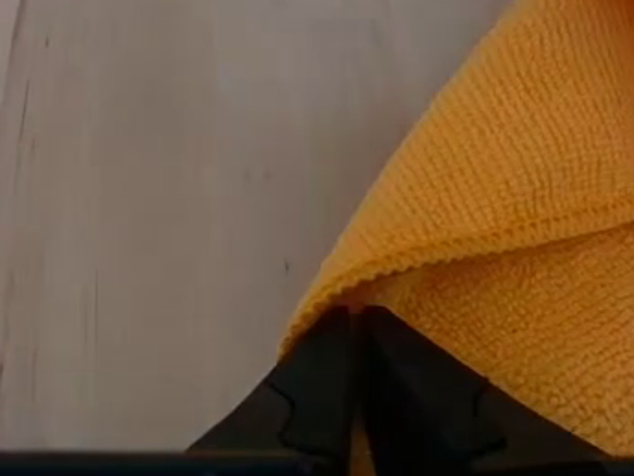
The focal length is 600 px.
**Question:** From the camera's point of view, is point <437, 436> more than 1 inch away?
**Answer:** Yes.

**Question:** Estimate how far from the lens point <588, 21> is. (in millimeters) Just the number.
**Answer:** 121

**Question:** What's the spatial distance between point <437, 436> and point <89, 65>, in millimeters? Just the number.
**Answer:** 100

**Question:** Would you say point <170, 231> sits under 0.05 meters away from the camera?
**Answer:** No.

